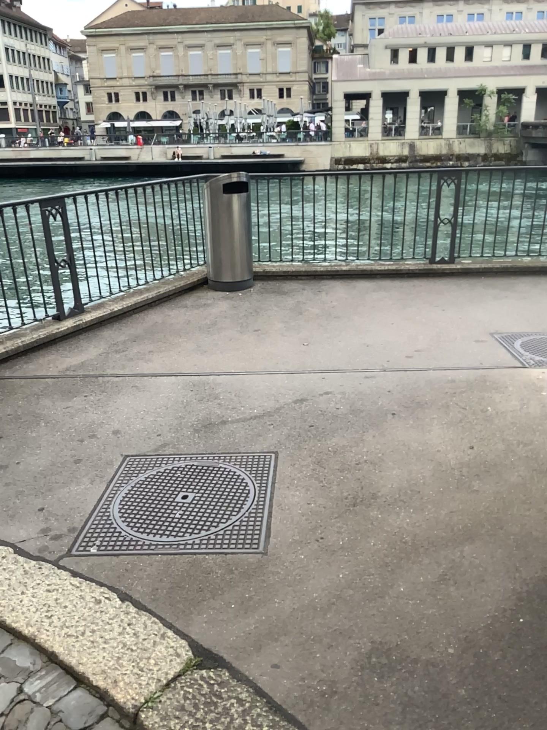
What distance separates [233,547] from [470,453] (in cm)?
133

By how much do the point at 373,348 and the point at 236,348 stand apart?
1.06 metres

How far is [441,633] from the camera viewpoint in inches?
77.9

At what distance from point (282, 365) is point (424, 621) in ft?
8.23

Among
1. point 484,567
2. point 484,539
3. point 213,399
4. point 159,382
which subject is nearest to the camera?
point 484,567

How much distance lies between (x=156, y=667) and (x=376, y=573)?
856mm

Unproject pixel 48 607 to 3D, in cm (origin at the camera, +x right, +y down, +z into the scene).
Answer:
(-82, 92, 221)

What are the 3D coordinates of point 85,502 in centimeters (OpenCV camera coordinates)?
(-89, 69, 288)

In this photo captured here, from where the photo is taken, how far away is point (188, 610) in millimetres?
2160

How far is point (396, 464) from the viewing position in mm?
3010

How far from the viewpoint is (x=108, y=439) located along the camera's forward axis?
11.3 ft

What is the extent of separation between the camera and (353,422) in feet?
11.4

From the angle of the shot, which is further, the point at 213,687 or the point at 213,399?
the point at 213,399

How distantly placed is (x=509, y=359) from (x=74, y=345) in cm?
334

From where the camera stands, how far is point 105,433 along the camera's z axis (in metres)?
3.51

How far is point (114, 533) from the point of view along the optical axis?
2625mm

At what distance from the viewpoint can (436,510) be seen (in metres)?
2.62

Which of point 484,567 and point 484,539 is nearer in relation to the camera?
point 484,567

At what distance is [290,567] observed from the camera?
92.7 inches

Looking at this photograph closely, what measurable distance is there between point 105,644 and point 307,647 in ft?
2.23

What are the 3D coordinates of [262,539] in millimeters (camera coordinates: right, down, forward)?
(-43, 763, 2533)

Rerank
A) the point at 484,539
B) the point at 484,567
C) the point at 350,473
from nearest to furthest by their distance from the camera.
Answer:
the point at 484,567 → the point at 484,539 → the point at 350,473
